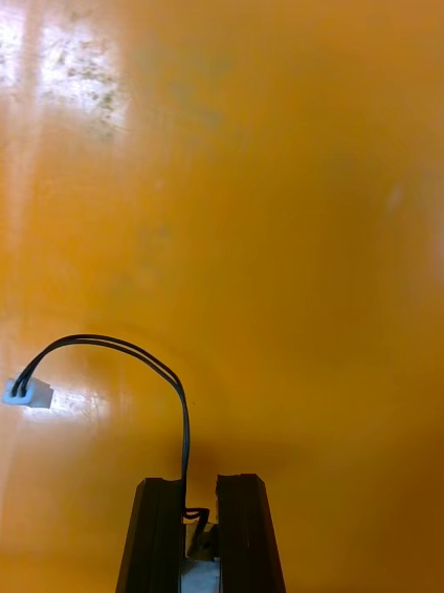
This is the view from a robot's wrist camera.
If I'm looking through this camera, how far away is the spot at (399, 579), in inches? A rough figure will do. 5 in.
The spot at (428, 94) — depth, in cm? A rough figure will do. 8 cm.
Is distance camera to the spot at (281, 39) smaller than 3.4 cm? No.
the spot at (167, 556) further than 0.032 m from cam Yes.
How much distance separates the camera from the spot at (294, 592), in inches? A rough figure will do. 5 in.
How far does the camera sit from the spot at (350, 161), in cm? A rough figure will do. 9 cm.
